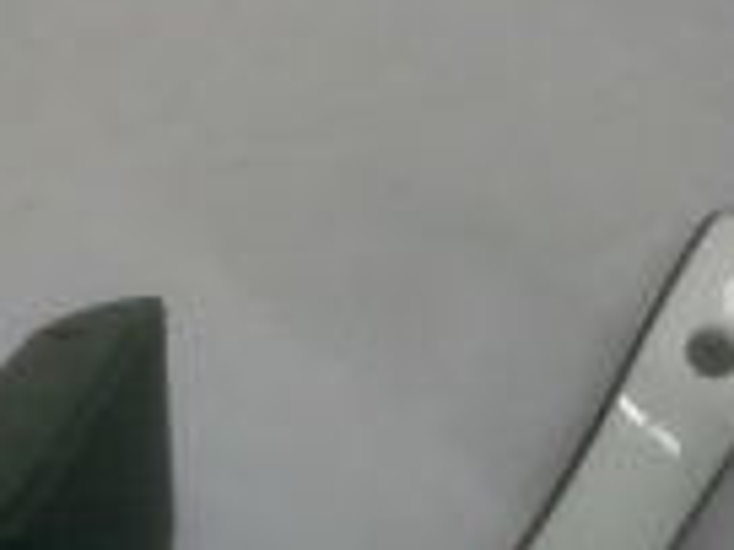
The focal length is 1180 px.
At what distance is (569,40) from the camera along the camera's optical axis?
151 mm

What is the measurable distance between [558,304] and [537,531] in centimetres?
2.8

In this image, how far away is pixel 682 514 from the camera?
0.136 metres

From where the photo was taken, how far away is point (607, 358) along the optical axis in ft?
0.467

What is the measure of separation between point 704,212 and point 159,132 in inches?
2.81

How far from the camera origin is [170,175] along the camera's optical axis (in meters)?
0.156

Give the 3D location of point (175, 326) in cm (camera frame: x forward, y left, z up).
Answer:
(15.2, 2.4, -0.7)

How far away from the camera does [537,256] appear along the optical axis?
146 millimetres

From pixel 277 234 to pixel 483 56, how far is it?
0.115ft

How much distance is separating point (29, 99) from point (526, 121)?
0.067 m

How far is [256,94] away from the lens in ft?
0.512

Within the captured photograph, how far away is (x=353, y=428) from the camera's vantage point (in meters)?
0.146

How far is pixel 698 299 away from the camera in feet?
0.460

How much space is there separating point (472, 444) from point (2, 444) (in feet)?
0.256

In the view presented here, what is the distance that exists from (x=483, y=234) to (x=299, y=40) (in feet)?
0.119

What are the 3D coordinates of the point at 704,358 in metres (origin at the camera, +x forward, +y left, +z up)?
(0.139, -0.040, -0.010)

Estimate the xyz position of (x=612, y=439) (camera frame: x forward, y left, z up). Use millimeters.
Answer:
(139, -29, -20)

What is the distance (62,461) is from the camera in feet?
0.241
